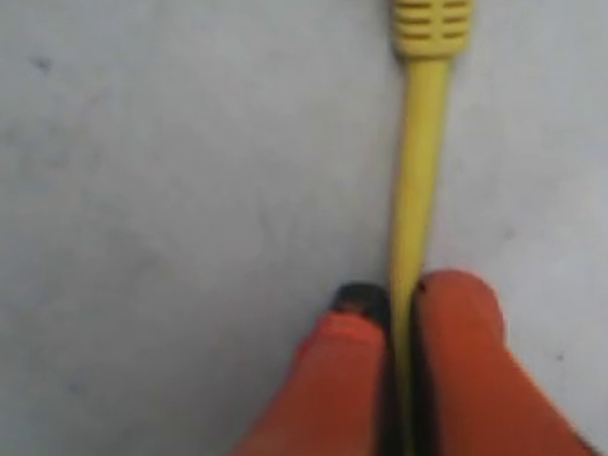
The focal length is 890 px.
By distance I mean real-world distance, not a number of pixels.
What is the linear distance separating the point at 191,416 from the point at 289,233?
0.089 feet

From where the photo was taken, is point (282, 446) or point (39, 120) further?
point (39, 120)

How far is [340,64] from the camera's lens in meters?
0.111

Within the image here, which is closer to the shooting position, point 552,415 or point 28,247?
point 552,415

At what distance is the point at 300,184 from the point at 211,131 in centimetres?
1.4

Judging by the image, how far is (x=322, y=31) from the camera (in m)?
0.108

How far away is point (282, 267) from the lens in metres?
0.119

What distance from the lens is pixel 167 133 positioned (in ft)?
0.354

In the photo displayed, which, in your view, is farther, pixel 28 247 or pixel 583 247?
pixel 583 247

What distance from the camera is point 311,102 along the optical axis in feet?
0.365

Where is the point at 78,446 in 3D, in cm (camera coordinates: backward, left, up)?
(-12.0, 2.7, -2.6)

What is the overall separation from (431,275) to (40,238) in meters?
0.049

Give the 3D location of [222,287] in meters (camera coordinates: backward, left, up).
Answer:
(-0.117, 0.010, -0.007)

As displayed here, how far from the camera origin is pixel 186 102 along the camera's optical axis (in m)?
0.107

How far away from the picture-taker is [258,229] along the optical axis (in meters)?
0.116

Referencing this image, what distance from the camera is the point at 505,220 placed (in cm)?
12.6

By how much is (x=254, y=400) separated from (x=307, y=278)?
0.059 ft

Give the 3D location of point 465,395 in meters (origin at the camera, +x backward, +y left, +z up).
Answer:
(-0.089, -0.016, -0.016)

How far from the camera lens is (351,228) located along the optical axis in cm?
12.0

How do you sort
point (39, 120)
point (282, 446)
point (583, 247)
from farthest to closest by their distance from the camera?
point (583, 247) > point (39, 120) > point (282, 446)

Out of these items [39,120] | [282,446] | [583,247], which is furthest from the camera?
[583,247]

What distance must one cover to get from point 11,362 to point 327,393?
0.142 feet

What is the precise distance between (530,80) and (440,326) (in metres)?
0.039
